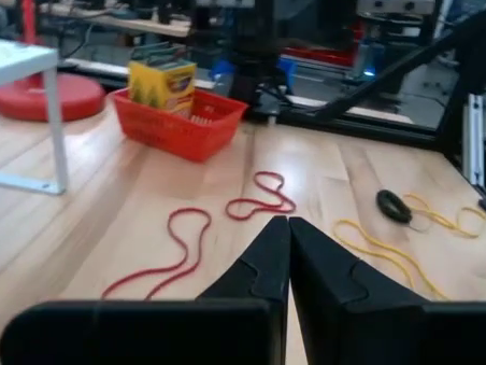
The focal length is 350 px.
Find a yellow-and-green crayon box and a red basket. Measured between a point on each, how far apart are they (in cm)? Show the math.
Yellow-and-green crayon box: pixel (160, 85), depth ≈ 43.2 cm
Red basket: pixel (191, 137), depth ≈ 42.3 cm
Gap across the image ≈ 7.7 cm
Depth gap = 43.2 - 42.3 = 0.9 cm
Distance = sqrt(gap across the image^2 + depth gap^2) = sqrt(7.7^2 + 0.9^2) = 7.8 cm
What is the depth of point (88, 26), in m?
1.964
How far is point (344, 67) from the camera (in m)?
3.495
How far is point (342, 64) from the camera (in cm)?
349.2
